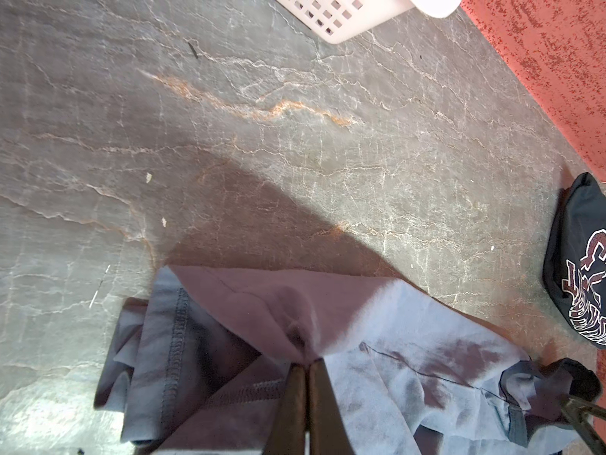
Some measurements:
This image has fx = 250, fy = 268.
Prompt: Which has the larger depth value, the spot at (357, 216) or the spot at (87, 283)?
Response: Looks like the spot at (357, 216).

Prompt: Please determine how far apart the spot at (106, 64) and the spot at (357, 216) are.
Response: About 22 centimeters, straight-line.

Prompt: How far from the camera would you say the spot at (495, 427) is?
Response: The camera is 30 centimeters from the spot at (495, 427).

Prompt: Estimate the camera's range to the spot at (567, 266).
Response: 42 centimeters from the camera.

Prompt: How much more distant from the viewpoint is the spot at (530, 241) than the spot at (106, 64)?
Response: My estimate is 26 centimeters.

